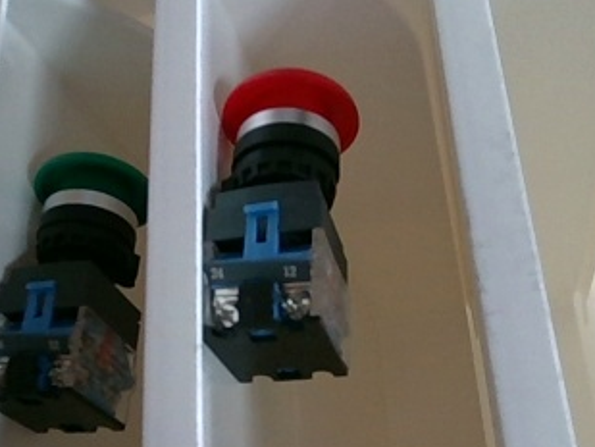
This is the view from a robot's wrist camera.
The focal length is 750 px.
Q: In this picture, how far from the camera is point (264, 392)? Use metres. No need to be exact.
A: 0.20 metres
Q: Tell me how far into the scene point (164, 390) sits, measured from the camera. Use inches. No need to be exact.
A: 6 inches
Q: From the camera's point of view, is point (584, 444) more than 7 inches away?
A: Yes
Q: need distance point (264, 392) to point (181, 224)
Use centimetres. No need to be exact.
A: 6 centimetres
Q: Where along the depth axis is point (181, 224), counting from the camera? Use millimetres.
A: 166 millimetres
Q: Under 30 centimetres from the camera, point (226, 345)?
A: Yes
